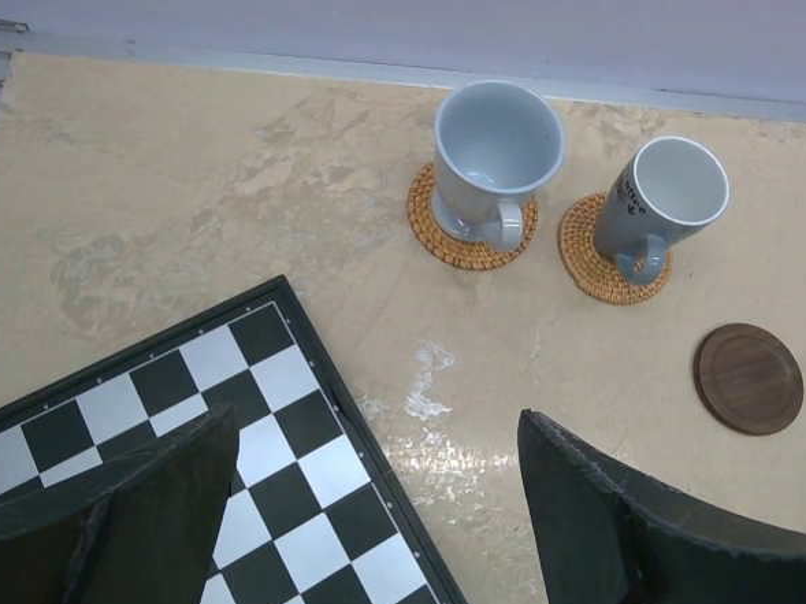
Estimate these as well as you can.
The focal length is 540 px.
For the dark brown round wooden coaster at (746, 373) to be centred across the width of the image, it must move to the left.
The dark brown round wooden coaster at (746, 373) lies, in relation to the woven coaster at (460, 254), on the right side of it in the image.
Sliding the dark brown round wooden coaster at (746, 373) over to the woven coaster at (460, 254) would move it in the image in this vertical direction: up.
